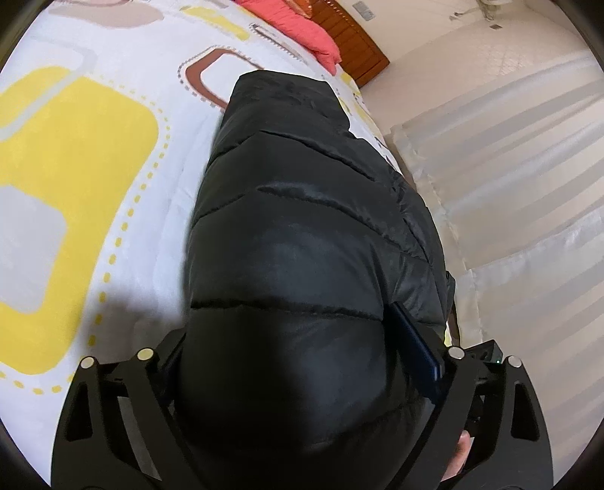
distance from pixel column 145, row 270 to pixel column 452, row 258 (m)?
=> I'd say 0.793 meters.
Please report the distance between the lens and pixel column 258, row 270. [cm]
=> Maybe 8.3 centimeters.
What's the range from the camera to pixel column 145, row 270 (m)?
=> It's roughly 0.107 meters from the lens.
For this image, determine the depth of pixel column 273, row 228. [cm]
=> 9.1 centimeters.
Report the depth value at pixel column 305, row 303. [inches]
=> It's about 3.2 inches away.
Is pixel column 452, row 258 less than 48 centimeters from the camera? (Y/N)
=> N
